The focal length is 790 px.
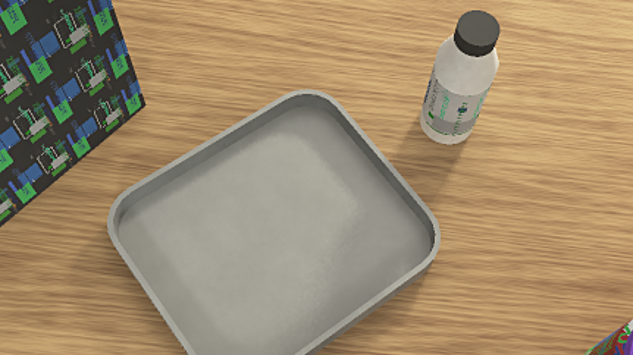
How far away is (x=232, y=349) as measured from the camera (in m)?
0.563

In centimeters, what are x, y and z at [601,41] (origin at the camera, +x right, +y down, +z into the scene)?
(25.4, -12.1, 69.3)

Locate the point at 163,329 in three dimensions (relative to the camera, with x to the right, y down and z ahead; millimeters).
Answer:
(-110, 110, 572)

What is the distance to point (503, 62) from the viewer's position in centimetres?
68.1

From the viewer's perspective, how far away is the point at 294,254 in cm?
59.6

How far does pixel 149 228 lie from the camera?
60.2 cm

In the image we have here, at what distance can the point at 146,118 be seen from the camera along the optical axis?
0.647 meters

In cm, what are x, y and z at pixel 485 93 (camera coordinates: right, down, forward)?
(12.6, -6.3, 58.4)

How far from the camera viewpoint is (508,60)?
681 millimetres

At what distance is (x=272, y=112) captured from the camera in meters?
0.635

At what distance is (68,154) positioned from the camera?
61.0 cm

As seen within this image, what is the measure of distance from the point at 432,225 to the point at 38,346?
0.297m

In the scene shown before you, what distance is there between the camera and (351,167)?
2.063 ft
